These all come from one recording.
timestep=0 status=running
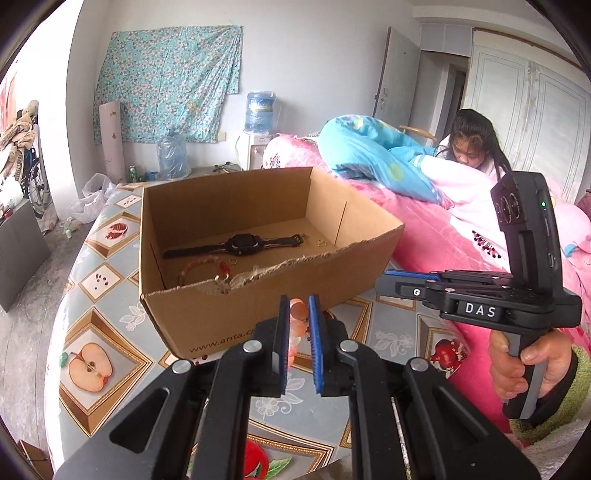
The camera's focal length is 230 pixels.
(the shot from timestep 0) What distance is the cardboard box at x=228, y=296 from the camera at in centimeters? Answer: 18 cm
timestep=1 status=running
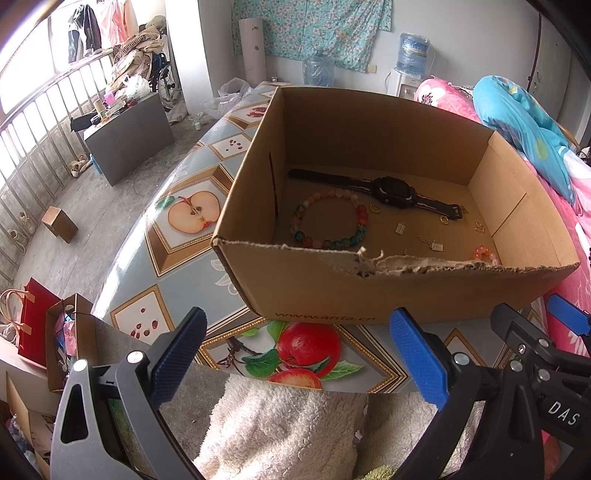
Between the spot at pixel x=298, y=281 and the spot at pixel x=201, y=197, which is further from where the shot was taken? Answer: The spot at pixel x=201, y=197
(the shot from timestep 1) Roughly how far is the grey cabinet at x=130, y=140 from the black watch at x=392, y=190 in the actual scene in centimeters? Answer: 152 cm
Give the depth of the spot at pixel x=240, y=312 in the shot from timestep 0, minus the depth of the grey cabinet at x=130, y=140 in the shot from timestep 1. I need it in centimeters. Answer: -82 cm
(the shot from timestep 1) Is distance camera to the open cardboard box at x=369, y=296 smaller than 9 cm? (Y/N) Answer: N
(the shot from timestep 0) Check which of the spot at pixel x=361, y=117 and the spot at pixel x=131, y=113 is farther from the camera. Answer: The spot at pixel x=131, y=113
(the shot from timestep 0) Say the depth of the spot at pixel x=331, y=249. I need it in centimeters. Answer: 39 cm
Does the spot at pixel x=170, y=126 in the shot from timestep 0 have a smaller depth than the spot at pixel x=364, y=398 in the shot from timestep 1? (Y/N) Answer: N
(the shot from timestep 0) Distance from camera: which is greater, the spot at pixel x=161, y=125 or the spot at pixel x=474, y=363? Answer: The spot at pixel x=161, y=125
